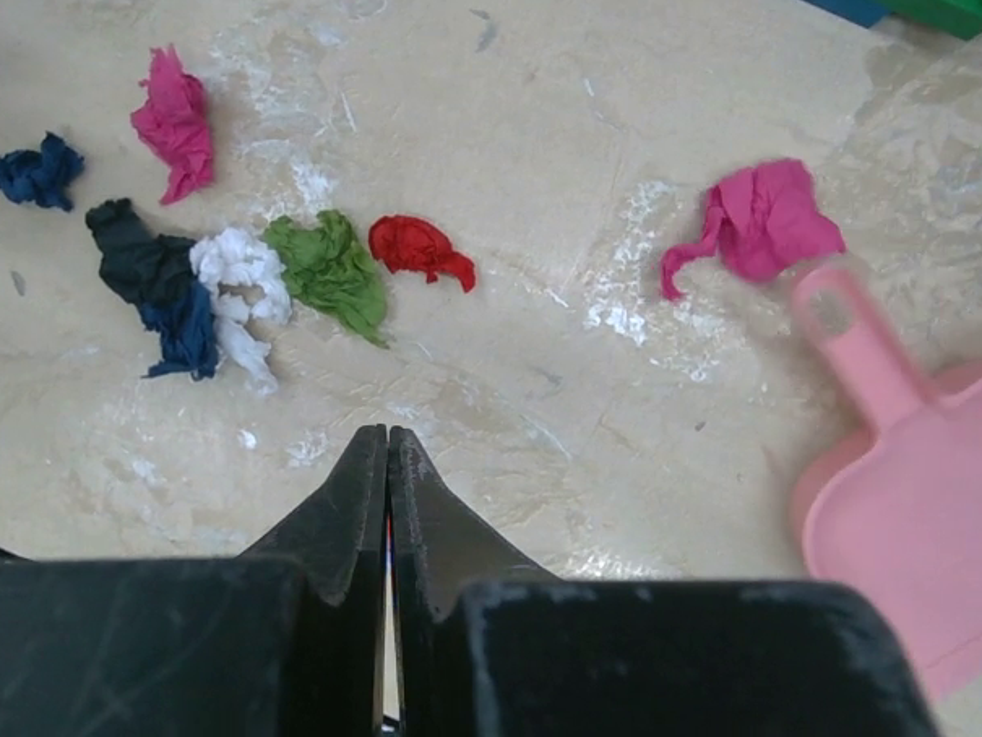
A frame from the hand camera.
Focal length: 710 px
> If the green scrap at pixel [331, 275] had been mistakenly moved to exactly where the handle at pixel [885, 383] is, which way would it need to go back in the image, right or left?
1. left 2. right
1.
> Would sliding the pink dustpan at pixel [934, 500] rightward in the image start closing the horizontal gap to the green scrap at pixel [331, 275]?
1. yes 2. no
2.
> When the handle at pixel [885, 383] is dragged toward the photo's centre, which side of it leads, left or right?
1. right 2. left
2.
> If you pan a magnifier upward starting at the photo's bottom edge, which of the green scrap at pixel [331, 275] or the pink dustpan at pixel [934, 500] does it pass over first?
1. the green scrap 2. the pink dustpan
2.
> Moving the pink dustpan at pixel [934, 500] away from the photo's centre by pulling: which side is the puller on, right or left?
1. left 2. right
2.
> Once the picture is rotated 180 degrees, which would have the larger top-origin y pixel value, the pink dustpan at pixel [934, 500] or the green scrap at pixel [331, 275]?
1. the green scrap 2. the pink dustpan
1.
